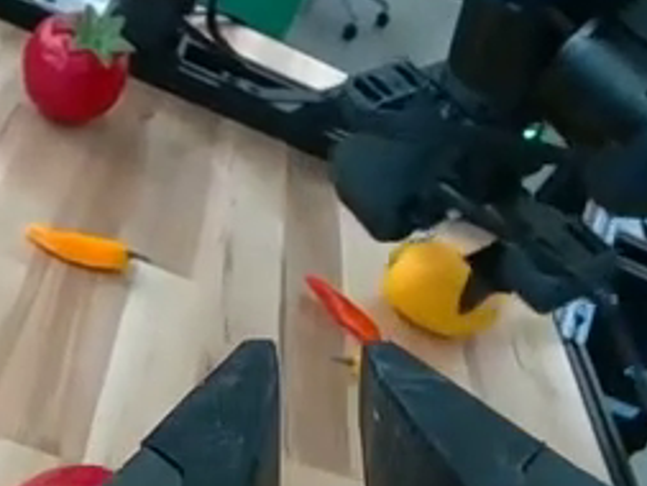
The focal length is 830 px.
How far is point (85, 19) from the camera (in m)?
0.508
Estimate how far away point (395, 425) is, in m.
0.085
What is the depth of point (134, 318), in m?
0.429
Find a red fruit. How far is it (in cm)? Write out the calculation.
Pixel: (77, 62)
Opposite edges: (76, 14), (76, 124)
Span in pixels = 124 - 14 = 110 px
True span ≈ 6.7 cm
Distance from the camera = focal length * true span / span in pixels = 830 * 6.7 / 110 = 50.6 cm
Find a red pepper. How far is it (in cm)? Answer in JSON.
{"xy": [343, 310], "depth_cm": 49.9}
